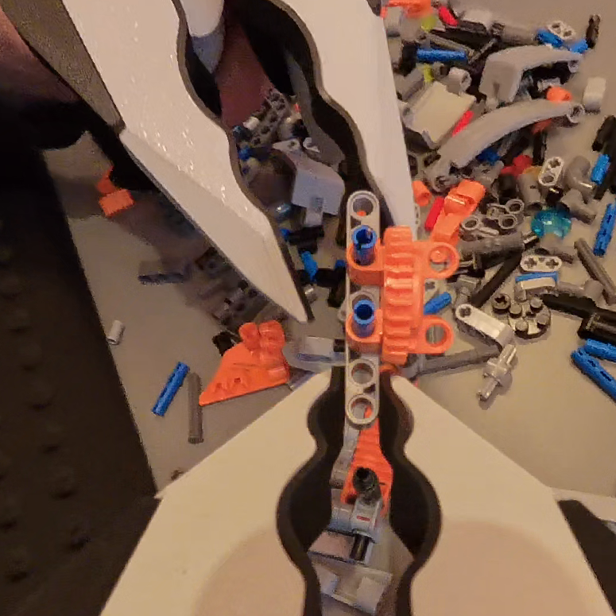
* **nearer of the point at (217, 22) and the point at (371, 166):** the point at (371, 166)
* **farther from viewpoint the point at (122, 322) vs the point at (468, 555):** the point at (122, 322)
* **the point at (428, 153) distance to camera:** 30.1 centimeters
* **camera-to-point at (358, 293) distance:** 14.1 centimeters
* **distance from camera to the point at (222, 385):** 26.2 centimeters
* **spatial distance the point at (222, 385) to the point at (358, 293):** 13.4 centimeters
